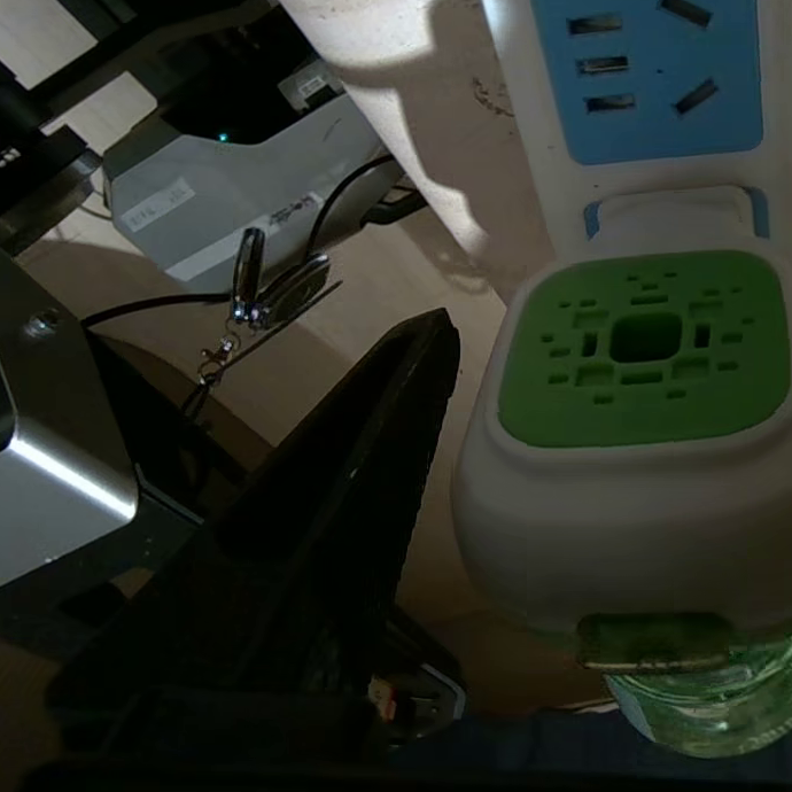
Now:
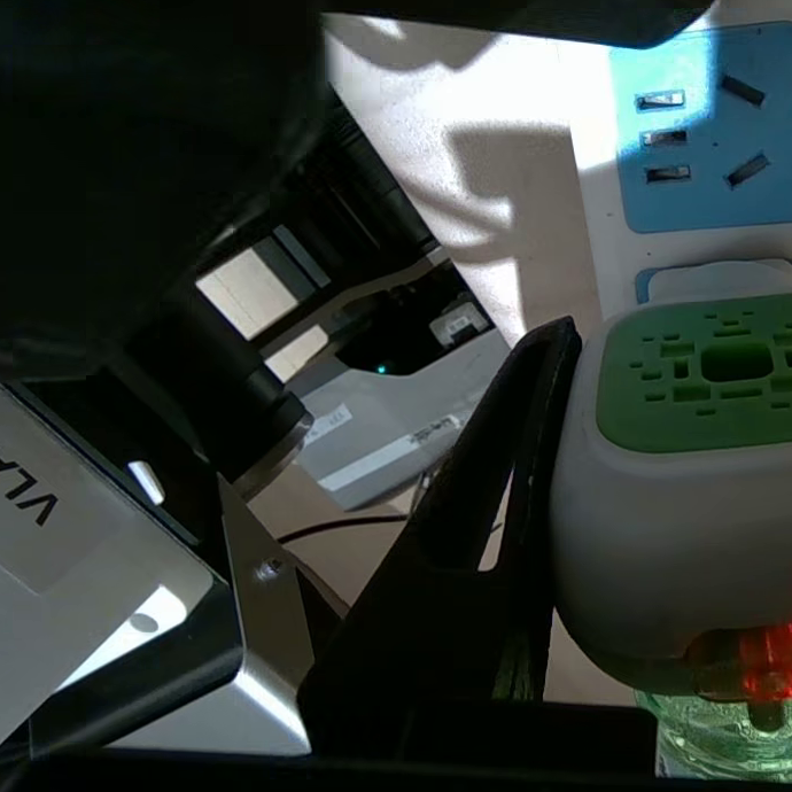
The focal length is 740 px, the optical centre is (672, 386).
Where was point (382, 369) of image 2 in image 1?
[224, 136]
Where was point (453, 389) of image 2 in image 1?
[312, 163]
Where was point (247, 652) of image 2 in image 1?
[19, 417]
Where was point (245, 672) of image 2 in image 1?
[19, 438]
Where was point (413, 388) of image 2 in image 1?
[264, 161]
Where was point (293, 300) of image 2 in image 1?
[89, 37]
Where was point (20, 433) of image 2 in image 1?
out of view
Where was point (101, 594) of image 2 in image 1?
out of view
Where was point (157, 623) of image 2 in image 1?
out of view
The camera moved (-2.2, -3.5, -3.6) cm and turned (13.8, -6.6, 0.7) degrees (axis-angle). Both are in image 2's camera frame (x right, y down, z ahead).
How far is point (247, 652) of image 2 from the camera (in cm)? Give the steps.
In image 1: (19, 417)
Lens distortion: small
Corrected for the turn = (19, 417) rotated by (-13.8, 6.6, -0.7) degrees = (137, 597)
Parallax in x = 137 − 247 = -110 px
Pixels from centre = 137 − 672 = -535 px
Depth = (focal length × move right − pixels from centre × move ahead) ÷ parallax = (740 × (-2.2) − (-535) × (-3.6)) ÷ (-110) = (-1628 − 1926) ÷ (-110) = -3554 ÷ (-110) = 32.3 cm
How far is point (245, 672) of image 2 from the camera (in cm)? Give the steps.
In image 1: (19, 438)
Lens distortion: small
Corrected for the turn = (19, 438) rotated by (-13.8, 6.6, -0.7) degrees = (134, 618)
Parallax in x = 134 − 245 = -111 px
Pixels from centre = 134 − 672 = -538 px
Depth = (focal length × move right − pixels from centre × move ahead) ÷ parallax = (740 × (-2.2) − (-538) × (-3.6)) ÷ (-111) = (-1628 − 1936.8) ÷ (-111) = -3564.8 ÷ (-111) = 32.1 cm
